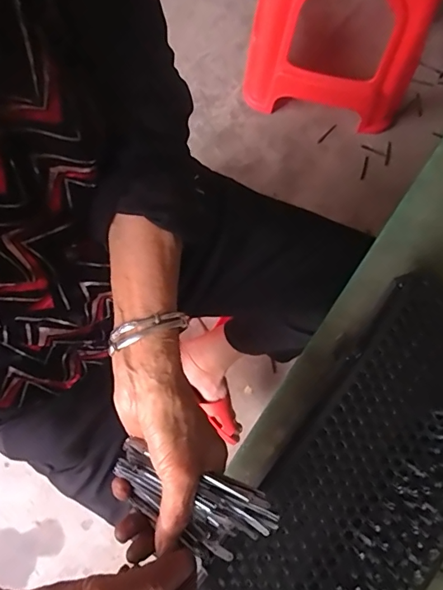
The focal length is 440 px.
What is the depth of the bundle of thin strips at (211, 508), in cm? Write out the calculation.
Opposite edges: (115, 463), (276, 530)
Actual span ≈ 12.6 cm
Span in the image = sqrt((276 - 115)^2 + (530 - 463)^2) = 174 px
Distance from the camera = focal length * actual span / span in the image = 440 * 12.6 / 174 = 31.9 cm
